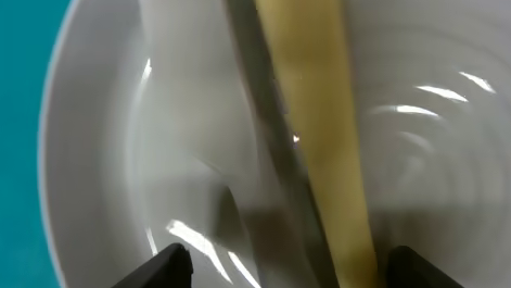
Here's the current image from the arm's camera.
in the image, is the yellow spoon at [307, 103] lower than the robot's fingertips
no
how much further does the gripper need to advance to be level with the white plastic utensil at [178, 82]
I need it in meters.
0.018 meters
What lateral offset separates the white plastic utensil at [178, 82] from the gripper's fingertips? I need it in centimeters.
2.9 centimeters left
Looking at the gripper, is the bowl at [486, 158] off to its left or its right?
right
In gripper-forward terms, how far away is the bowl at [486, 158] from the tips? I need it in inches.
0.4 inches
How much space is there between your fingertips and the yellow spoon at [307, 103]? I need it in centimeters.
4.3 centimeters
